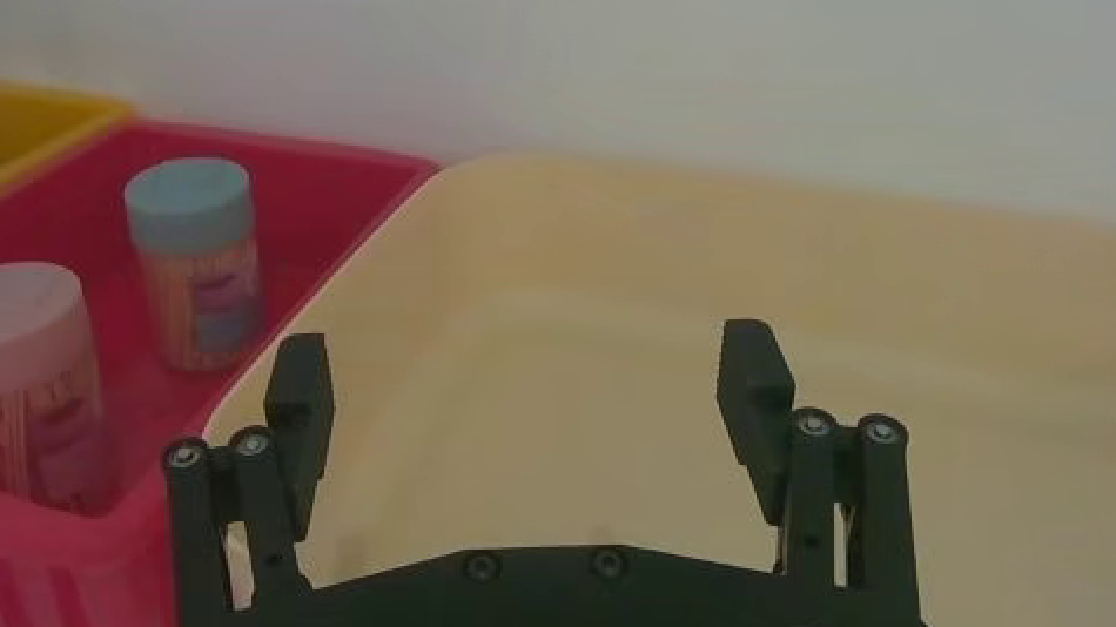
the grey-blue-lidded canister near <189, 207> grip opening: 4.4 centimetres
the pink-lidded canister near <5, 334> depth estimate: 28.1 centimetres
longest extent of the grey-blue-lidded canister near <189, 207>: 8.7 centimetres
